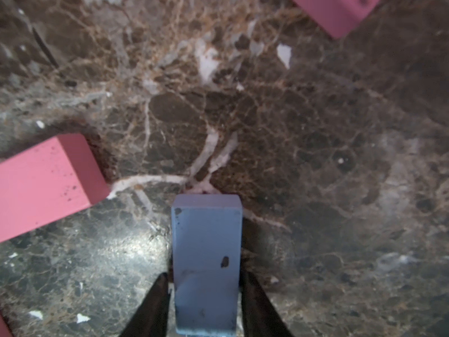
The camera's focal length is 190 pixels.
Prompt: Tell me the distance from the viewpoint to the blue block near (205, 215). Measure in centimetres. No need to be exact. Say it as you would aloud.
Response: eight centimetres

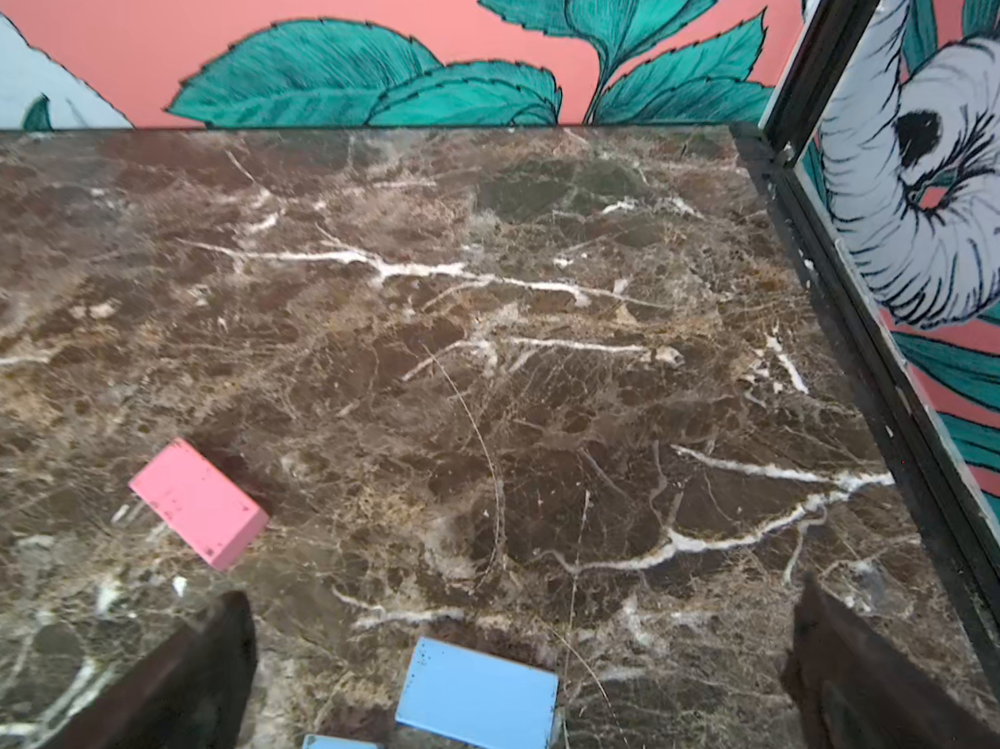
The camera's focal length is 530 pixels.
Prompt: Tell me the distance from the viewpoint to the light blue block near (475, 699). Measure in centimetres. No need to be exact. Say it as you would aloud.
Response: twenty-one centimetres

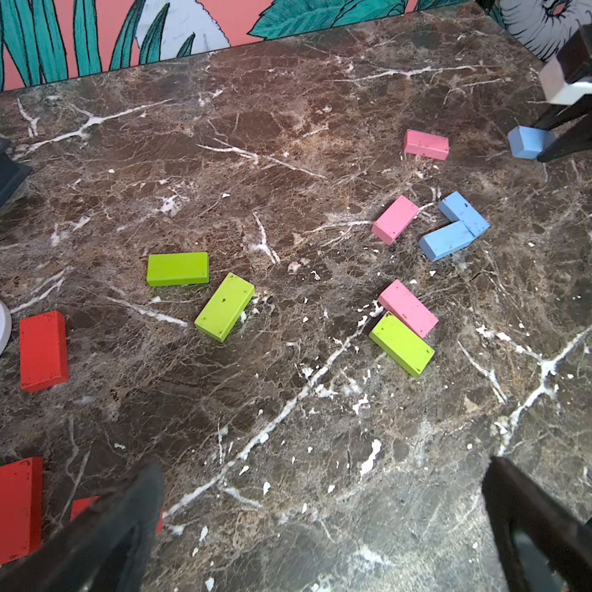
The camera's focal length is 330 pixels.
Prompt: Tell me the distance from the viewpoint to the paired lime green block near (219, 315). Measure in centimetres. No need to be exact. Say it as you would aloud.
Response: thirty-two centimetres

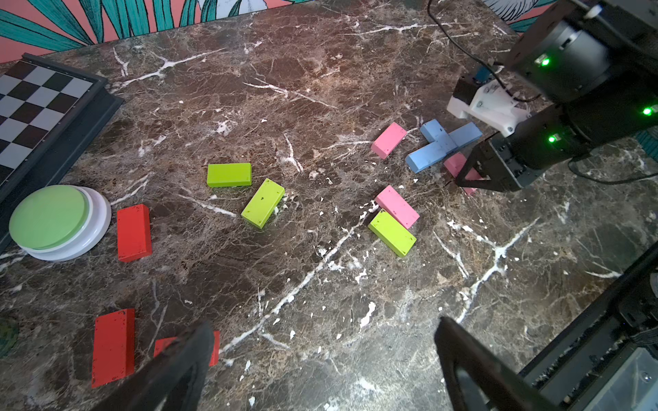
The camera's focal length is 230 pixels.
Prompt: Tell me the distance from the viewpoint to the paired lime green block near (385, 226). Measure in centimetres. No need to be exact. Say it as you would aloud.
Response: thirty-two centimetres

